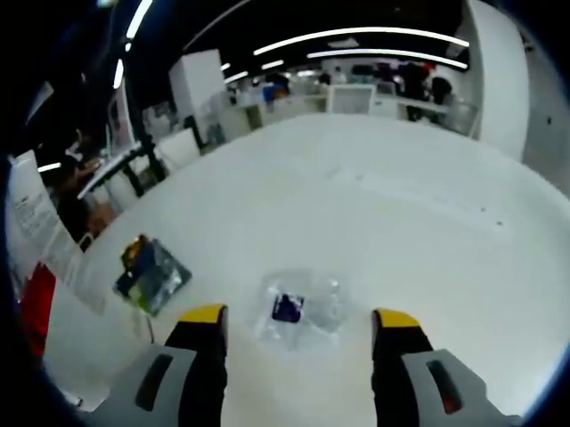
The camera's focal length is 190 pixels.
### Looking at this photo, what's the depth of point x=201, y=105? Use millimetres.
3011

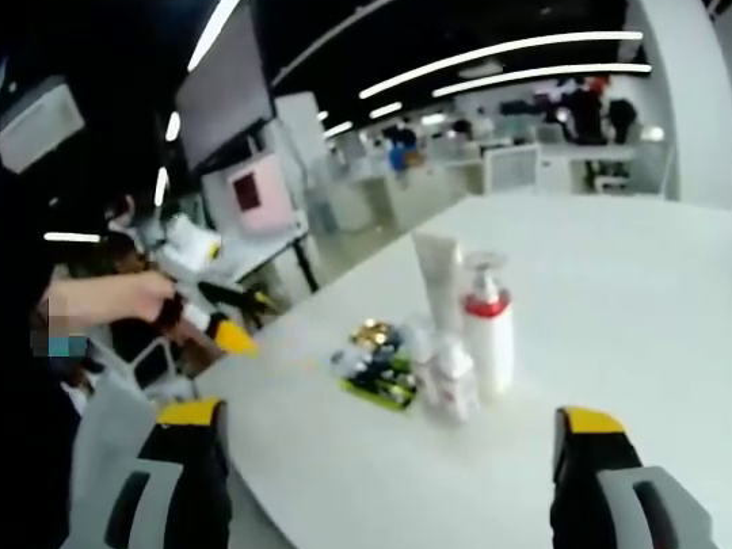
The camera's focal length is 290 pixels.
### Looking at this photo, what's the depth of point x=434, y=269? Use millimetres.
276

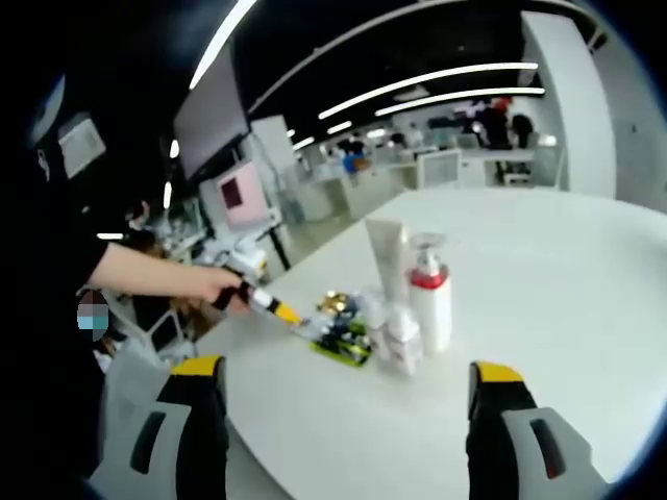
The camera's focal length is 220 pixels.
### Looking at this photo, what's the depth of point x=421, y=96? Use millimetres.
3405

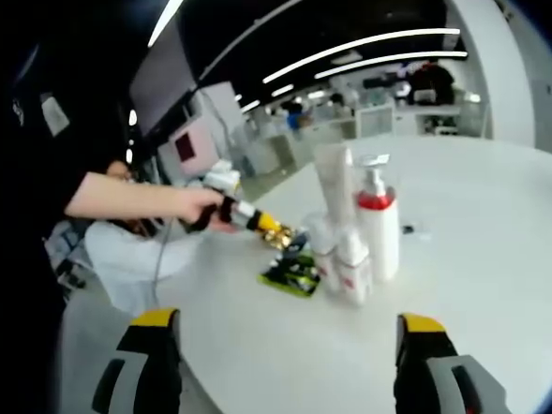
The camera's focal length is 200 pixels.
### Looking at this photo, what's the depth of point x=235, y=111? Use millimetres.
4113

